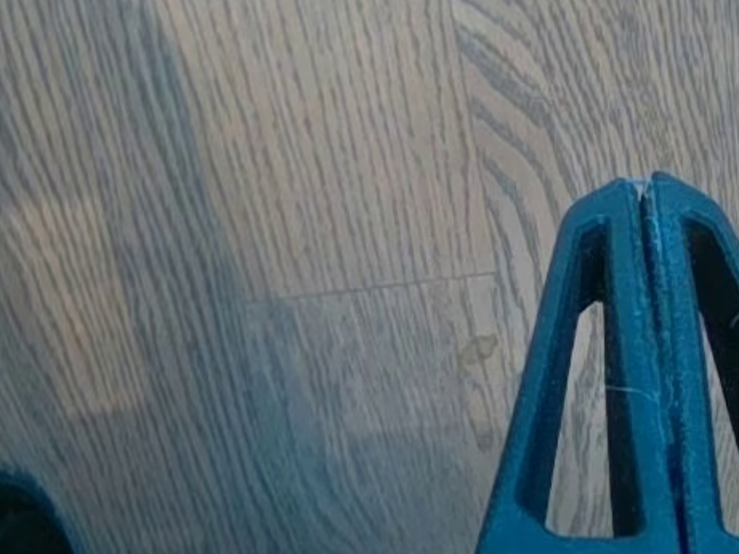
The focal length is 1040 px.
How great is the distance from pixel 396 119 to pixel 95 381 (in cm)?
21.4

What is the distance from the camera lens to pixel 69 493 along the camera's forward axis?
0.59 metres

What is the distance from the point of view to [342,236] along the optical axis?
49.9 cm

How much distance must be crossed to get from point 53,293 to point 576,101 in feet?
0.90

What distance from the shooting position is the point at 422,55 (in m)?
0.46

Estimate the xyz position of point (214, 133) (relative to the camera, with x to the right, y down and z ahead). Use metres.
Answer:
(-0.068, -0.065, 0.490)

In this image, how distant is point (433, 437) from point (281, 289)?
110 millimetres

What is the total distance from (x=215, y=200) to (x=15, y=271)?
0.11m

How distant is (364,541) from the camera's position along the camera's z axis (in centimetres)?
57.6

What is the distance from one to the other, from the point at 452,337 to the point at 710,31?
192 mm

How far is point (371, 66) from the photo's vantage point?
46.2cm

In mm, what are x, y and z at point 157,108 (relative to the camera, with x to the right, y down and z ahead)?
(-93, -76, 489)

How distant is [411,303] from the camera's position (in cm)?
50.9

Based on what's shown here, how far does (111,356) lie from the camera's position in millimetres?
552

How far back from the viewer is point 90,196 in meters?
0.52

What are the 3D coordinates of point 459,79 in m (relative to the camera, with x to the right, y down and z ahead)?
(0.040, -0.087, 0.456)

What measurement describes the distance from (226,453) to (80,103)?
7.63 inches

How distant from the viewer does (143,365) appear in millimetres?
551
